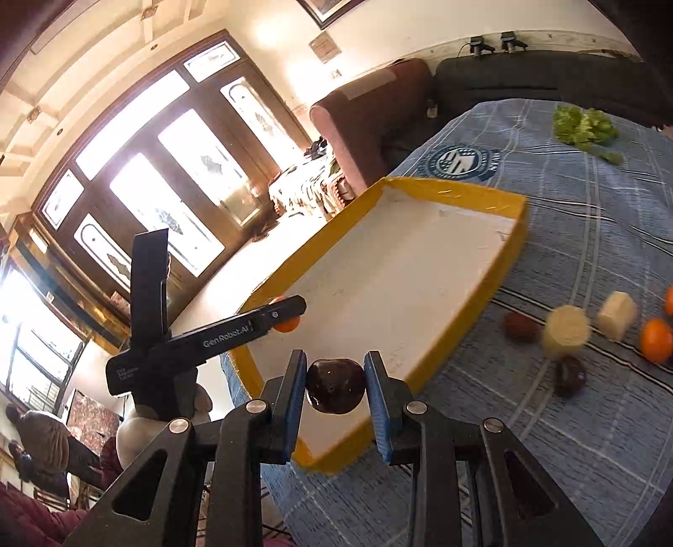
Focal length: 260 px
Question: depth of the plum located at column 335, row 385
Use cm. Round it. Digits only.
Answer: 11

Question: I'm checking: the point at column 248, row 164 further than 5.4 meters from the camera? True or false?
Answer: false

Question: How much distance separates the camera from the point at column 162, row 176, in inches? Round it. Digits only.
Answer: 89

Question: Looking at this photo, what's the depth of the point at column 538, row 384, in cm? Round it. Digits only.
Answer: 13

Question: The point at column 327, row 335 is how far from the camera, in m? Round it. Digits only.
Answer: 0.27

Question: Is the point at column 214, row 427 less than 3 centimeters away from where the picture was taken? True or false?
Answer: false

